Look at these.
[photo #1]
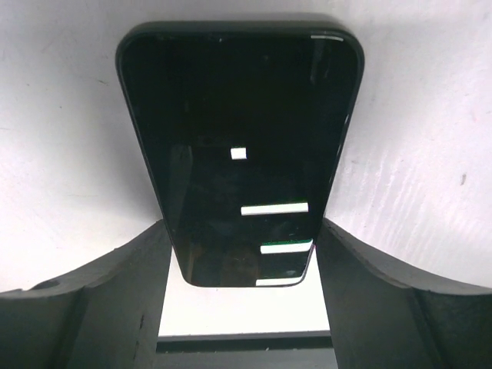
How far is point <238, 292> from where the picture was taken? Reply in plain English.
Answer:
Point <238, 292> lies at roughly 200 mm from the camera.
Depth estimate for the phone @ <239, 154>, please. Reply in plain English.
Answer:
The phone @ <239, 154> lies at roughly 107 mm from the camera.
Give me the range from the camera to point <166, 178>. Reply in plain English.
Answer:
The z-distance from the camera to point <166, 178> is 115 mm.
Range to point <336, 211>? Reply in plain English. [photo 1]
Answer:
Point <336, 211> is at a depth of 142 mm.
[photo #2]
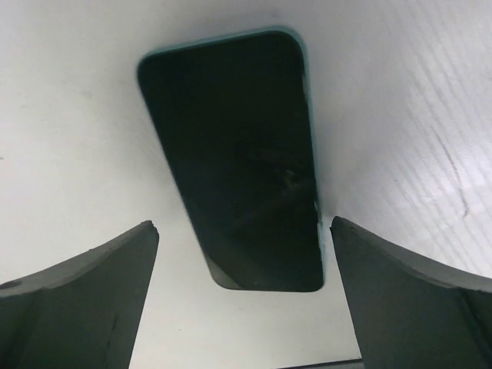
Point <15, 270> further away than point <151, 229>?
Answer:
Yes.
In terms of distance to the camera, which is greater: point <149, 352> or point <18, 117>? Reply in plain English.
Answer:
Comparing point <18, 117> and point <149, 352>, the more distant object is point <149, 352>.
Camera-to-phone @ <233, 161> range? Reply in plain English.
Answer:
The photo places the phone @ <233, 161> at a depth of 137 mm.
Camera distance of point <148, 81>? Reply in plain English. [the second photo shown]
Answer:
Point <148, 81> lies at roughly 124 mm from the camera.
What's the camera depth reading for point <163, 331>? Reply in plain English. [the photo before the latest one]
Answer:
Measured from the camera, point <163, 331> is 250 mm away.
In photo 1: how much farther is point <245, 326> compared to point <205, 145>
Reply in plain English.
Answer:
The depth of point <245, 326> exceeds that of point <205, 145> by 138 mm.
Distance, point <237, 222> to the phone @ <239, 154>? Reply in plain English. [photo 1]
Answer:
Taking depth into account, point <237, 222> and the phone @ <239, 154> are 39 mm apart.
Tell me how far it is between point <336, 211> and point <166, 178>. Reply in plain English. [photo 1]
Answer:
In the real scene, point <336, 211> and point <166, 178> are separated by 80 mm, point to point.
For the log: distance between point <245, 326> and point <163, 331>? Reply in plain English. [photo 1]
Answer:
Taking depth into account, point <245, 326> and point <163, 331> are 70 mm apart.
